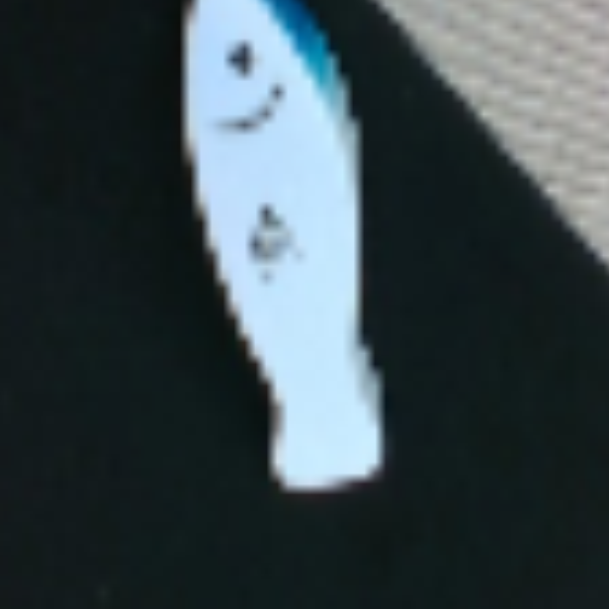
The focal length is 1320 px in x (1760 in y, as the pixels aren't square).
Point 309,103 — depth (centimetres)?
25.4 centimetres
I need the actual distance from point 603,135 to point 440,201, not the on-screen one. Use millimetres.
34 millimetres
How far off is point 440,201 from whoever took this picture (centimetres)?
26.8 centimetres
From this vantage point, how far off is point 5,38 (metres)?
0.258 metres
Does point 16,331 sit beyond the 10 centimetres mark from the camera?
yes
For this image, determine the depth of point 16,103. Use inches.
10.4 inches
